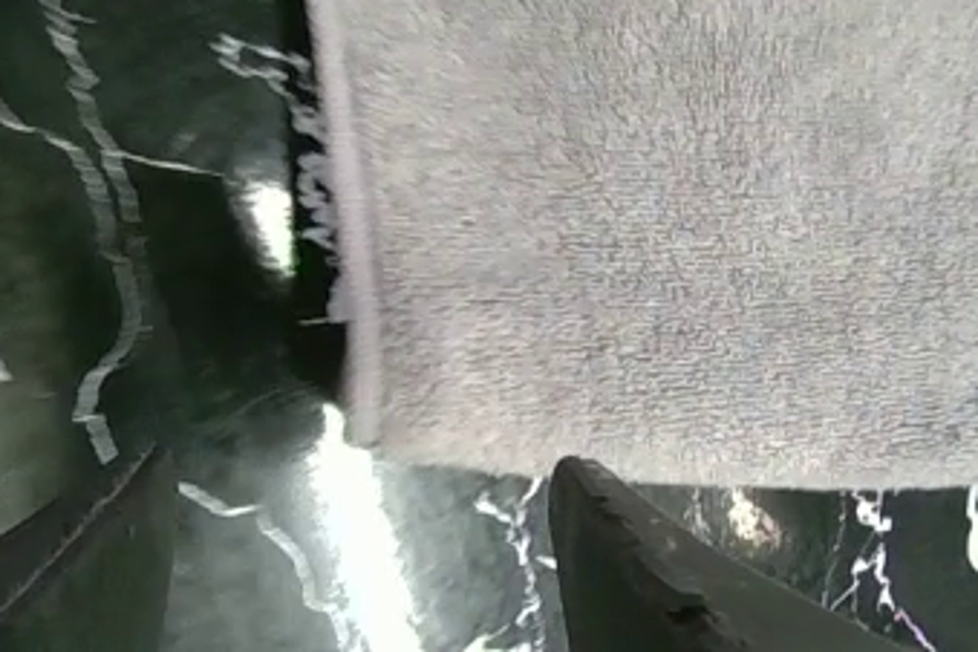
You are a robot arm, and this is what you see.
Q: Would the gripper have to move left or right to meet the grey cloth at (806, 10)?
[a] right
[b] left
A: [a]
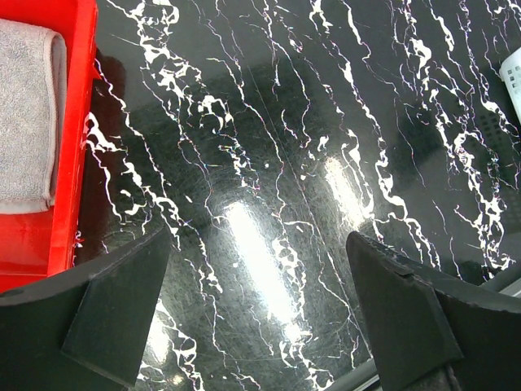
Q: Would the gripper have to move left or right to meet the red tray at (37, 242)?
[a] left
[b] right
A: [a]
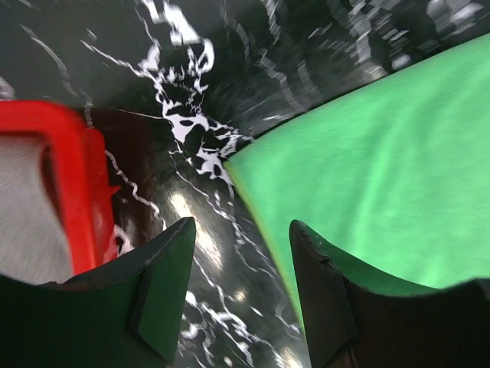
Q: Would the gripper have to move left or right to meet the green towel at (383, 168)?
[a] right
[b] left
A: [a]
